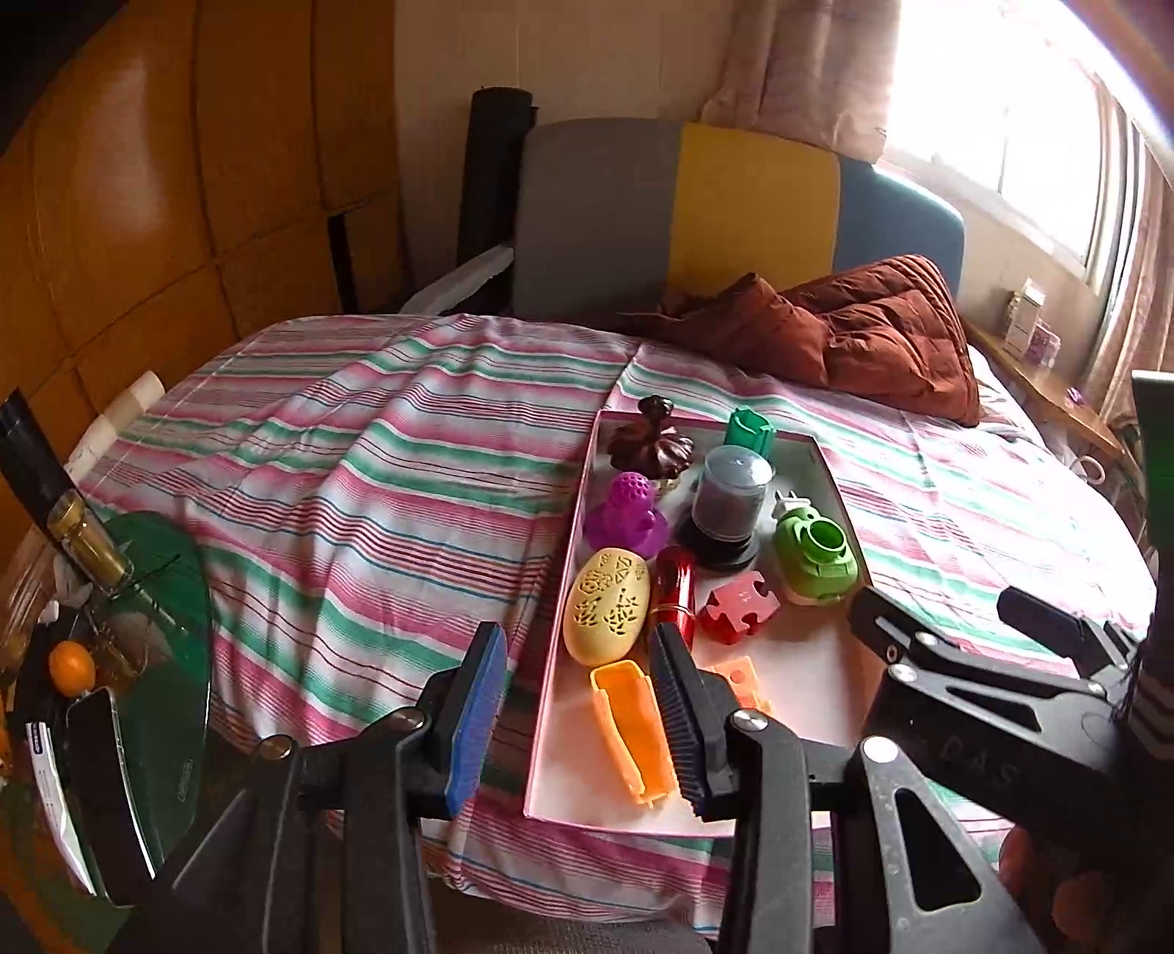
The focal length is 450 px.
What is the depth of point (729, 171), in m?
0.74
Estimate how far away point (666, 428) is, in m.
0.34
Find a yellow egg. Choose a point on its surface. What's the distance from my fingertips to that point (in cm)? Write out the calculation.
Where the fingertips would meet: at (576, 631), depth ≈ 13.1 cm
Yellow egg: at (607, 604), depth ≈ 22.9 cm
Ahead = object depth - fingertip depth = 22.9 - 13.1 = 9.8 cm
Right of the fingertips ≈ 1.6 cm
Down from the fingertips ≈ 1.2 cm
Distance = sqrt(ahead^2 + right^2 + down^2) = sqrt(9.8^2 + 1.6^2 + 1.2^2) = 10.0 cm
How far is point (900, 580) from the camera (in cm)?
27.6
